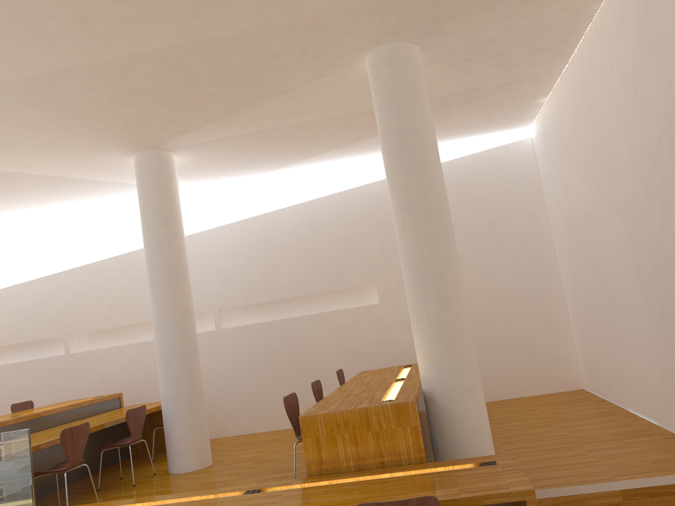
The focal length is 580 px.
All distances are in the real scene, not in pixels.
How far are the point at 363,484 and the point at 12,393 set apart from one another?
6.73 metres

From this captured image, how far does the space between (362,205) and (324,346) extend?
188 cm

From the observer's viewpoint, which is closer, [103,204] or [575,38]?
[575,38]

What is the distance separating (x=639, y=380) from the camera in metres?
4.86

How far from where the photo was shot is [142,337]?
8119mm

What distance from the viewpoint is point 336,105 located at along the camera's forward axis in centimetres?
554

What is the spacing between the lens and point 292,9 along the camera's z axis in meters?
3.79

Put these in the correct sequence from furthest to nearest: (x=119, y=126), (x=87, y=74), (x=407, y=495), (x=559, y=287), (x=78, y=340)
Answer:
1. (x=78, y=340)
2. (x=559, y=287)
3. (x=119, y=126)
4. (x=87, y=74)
5. (x=407, y=495)

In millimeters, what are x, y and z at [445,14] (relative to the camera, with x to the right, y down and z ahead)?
(749, -1657, 4065)

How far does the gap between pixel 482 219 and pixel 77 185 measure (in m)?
4.96

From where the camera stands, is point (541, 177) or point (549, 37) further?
point (541, 177)

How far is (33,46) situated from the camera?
3.89m

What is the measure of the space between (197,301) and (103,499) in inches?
124

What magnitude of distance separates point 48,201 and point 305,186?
3.28 meters

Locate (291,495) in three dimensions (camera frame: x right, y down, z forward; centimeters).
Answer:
(-26, 138, 332)

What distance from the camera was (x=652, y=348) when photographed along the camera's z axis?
4.44 meters

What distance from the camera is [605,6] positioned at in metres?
4.16

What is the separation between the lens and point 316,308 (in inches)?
305

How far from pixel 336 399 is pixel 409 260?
1.17 meters

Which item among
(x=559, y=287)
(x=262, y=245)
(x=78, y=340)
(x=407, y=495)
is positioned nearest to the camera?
(x=407, y=495)

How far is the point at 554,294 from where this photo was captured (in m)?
7.07

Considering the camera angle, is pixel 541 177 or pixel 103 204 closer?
pixel 541 177

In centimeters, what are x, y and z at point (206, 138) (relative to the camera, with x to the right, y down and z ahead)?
(-134, -117, 598)
